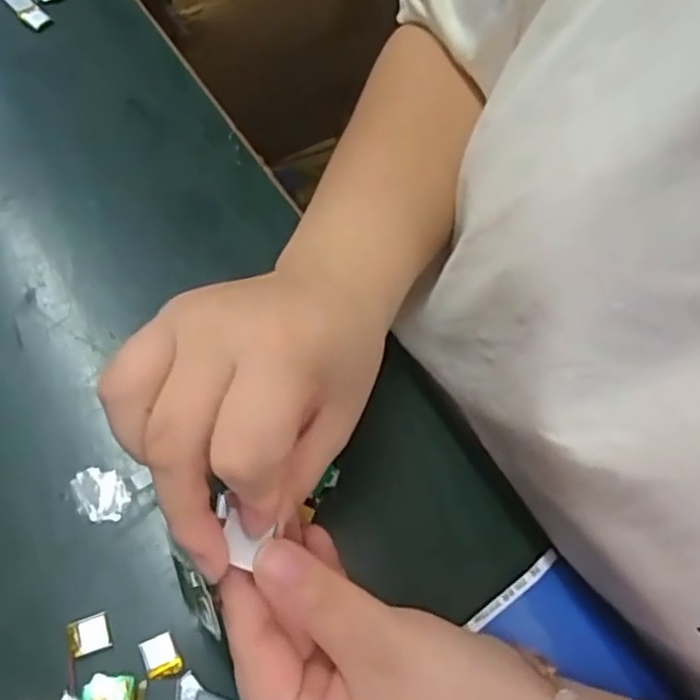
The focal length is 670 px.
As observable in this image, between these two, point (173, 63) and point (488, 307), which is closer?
point (488, 307)

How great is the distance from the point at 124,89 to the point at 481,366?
30.7 centimetres

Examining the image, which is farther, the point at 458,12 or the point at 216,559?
the point at 458,12

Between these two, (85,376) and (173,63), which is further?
(173,63)

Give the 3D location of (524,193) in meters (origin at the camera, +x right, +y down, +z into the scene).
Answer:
(0.063, -0.057, 0.247)

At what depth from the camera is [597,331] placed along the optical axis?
23.1 centimetres

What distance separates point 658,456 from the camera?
0.22 metres

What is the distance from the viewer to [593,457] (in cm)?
23.5

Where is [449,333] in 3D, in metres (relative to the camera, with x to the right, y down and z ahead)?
(0.044, -0.007, 0.299)

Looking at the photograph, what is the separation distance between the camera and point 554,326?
9.46 inches

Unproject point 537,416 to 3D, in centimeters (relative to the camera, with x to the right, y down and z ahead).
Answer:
(6.9, 2.4, 25.3)

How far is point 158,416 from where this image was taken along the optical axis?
21.4 cm

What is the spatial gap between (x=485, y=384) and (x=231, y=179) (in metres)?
0.21

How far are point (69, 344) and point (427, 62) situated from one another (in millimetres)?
250

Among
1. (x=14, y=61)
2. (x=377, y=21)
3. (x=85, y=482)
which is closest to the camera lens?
(x=85, y=482)

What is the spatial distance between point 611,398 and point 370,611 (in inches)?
4.22

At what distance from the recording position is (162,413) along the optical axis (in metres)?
0.21

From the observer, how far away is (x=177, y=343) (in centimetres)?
22.1

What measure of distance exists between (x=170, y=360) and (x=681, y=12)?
19.4 centimetres

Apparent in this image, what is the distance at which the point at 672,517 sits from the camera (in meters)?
0.21

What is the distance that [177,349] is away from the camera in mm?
220

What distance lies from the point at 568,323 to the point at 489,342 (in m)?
0.04

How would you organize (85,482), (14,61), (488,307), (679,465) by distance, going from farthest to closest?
(14,61) > (85,482) > (488,307) > (679,465)
